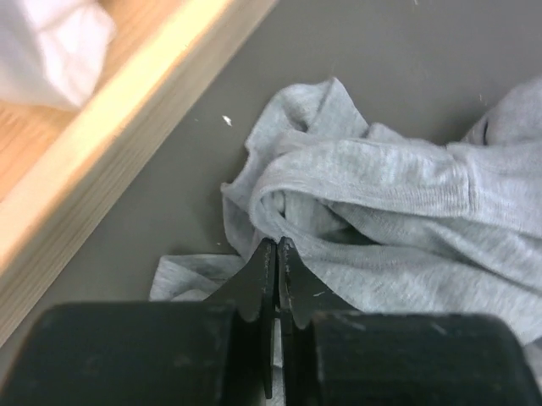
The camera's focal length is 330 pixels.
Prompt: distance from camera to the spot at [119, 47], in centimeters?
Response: ~17.3 cm

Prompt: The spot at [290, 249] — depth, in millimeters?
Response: ~125 mm

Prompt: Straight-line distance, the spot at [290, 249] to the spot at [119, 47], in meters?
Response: ~0.142 m

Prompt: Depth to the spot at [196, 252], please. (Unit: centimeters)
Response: ~17.0 cm

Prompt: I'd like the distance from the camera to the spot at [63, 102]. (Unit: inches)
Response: ~5.4 in

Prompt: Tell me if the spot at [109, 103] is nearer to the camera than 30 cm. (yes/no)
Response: Yes

